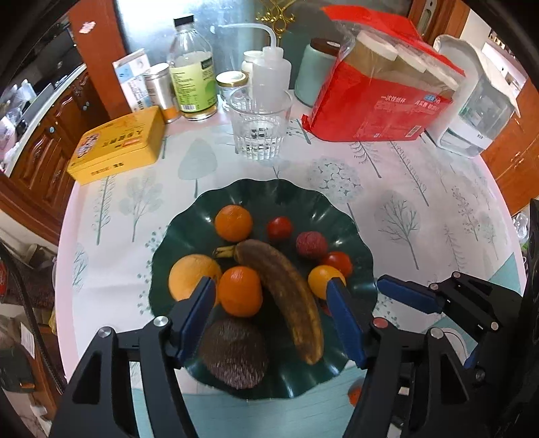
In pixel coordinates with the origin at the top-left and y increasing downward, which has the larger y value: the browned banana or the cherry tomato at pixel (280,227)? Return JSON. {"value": "the browned banana"}
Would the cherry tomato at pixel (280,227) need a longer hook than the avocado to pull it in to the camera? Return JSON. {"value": "yes"}
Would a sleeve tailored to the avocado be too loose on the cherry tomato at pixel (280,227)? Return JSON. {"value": "yes"}
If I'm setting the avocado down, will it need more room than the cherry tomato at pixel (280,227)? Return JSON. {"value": "yes"}
